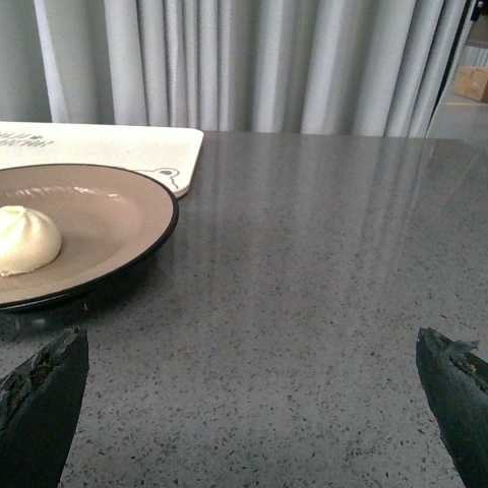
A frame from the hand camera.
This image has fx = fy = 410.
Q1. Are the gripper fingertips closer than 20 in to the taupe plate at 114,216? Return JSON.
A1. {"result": true}

